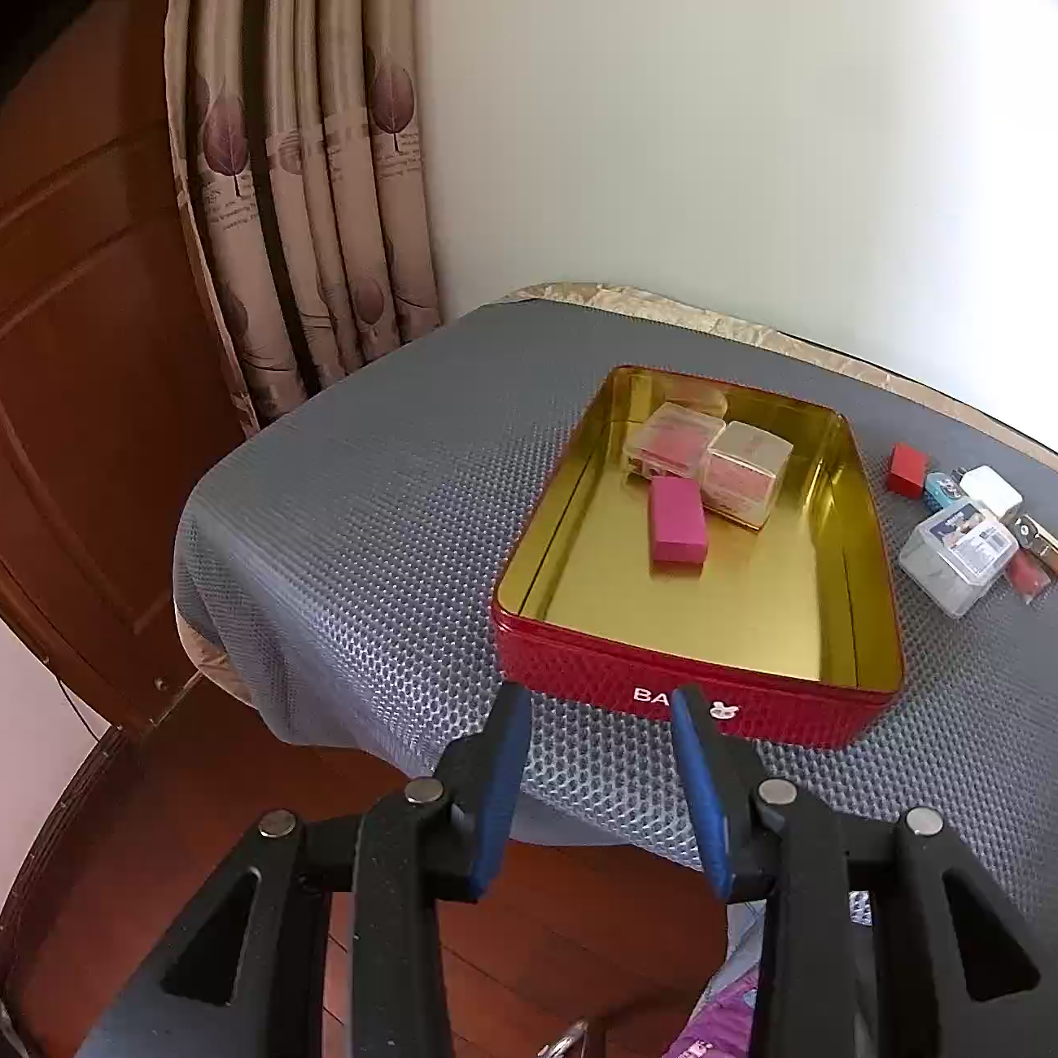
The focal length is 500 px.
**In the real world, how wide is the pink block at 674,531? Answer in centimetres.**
About 3.3 centimetres.

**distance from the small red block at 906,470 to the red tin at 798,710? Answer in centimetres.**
About 26.0 centimetres.

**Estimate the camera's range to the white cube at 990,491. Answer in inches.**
About 11.9 inches.

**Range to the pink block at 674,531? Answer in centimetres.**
About 27.8 centimetres.

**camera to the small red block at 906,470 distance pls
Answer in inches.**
About 13.3 inches.

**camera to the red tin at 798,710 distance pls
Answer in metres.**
About 0.184 metres.

